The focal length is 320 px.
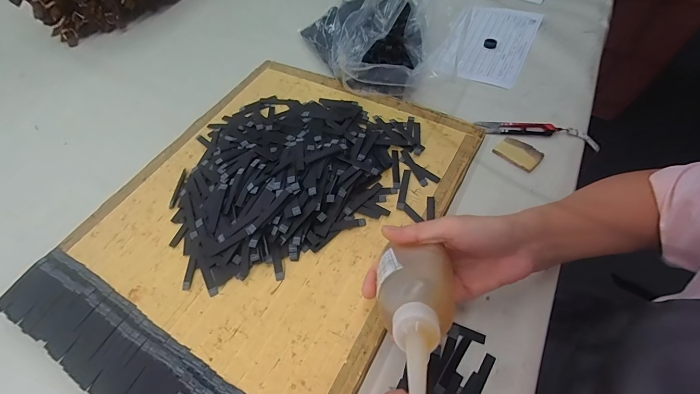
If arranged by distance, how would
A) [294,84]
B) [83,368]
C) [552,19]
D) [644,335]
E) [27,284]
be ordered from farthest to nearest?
[552,19] > [294,84] > [27,284] > [83,368] > [644,335]

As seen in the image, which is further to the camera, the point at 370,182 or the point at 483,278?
the point at 370,182

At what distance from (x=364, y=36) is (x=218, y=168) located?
27.2 centimetres

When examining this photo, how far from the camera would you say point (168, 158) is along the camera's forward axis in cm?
45.7

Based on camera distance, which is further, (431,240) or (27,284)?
(27,284)

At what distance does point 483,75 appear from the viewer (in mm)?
541

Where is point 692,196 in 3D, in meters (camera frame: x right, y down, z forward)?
(0.317, -0.001, 0.297)

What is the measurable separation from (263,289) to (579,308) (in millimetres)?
424

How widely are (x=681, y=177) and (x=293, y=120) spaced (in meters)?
0.45

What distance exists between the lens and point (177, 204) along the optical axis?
40.2 centimetres

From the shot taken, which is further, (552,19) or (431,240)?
(552,19)

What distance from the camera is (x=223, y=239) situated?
0.37m

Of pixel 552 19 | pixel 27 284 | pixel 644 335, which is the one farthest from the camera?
pixel 552 19

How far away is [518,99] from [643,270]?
0.934 feet

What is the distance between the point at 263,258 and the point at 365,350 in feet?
0.47

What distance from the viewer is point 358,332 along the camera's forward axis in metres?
0.31

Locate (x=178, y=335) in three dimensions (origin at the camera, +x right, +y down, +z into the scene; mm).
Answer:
(-173, 139, 323)

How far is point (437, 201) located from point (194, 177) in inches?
12.32

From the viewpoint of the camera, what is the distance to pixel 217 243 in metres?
0.36

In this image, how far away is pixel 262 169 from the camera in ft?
1.28

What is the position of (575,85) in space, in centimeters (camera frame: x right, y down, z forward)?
(36.5, -18.1, 52.0)

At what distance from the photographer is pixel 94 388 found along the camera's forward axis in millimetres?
297

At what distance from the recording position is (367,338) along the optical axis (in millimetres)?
308
